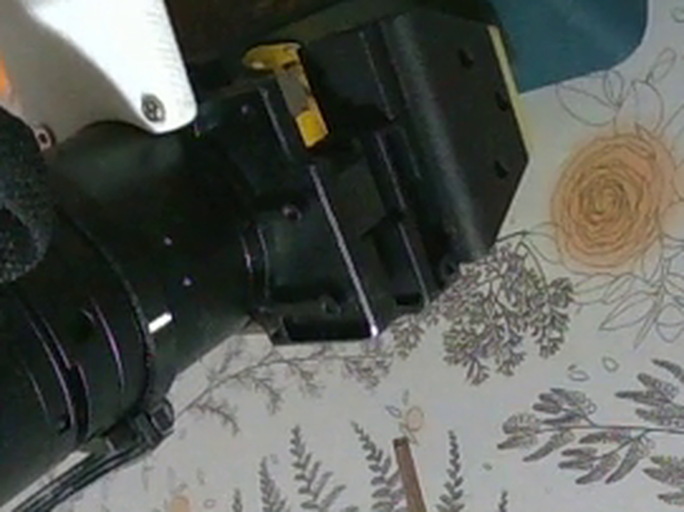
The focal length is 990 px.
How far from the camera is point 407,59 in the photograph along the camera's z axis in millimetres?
221

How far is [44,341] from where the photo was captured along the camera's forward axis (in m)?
0.184

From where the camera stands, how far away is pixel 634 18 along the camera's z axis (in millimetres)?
263

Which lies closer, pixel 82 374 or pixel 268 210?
pixel 82 374

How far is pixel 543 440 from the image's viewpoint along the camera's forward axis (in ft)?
0.882

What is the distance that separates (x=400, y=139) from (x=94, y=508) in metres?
0.273

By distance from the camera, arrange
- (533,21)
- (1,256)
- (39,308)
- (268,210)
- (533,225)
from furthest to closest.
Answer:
1. (533,225)
2. (533,21)
3. (268,210)
4. (39,308)
5. (1,256)

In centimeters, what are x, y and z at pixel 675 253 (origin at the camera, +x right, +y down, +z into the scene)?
(8.8, -0.1, 25.3)

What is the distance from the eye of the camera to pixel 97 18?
0.216 metres

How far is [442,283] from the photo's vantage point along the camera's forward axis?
0.763 ft

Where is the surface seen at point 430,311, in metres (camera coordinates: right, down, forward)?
(0.028, 0.018, 0.313)

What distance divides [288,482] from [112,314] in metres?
0.164

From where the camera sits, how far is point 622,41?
26.5 cm

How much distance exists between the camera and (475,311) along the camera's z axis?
0.982ft

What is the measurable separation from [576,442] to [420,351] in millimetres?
68

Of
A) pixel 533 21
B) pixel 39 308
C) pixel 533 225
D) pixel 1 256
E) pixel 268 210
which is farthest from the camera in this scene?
pixel 533 225

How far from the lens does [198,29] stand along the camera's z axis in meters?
0.273

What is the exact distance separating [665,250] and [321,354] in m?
0.134

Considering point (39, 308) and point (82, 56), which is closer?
point (39, 308)

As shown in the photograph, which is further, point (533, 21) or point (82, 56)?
point (533, 21)

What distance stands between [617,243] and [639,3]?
0.211 ft

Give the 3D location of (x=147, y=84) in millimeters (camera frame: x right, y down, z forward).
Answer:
(-40, -35, 217)

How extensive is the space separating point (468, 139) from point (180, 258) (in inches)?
2.86
